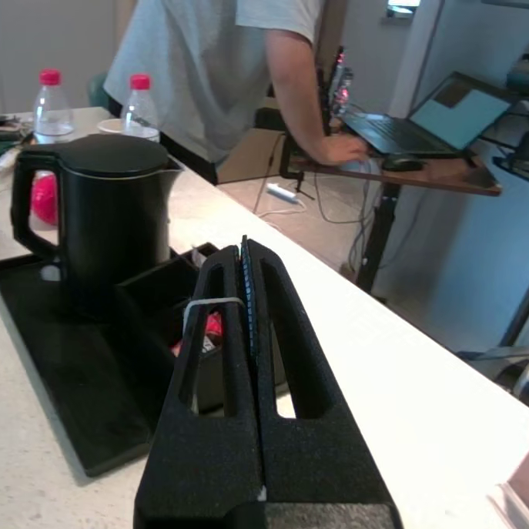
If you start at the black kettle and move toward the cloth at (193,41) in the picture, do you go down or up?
up

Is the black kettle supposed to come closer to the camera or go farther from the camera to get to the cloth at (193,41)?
farther

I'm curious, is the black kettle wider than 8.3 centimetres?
yes

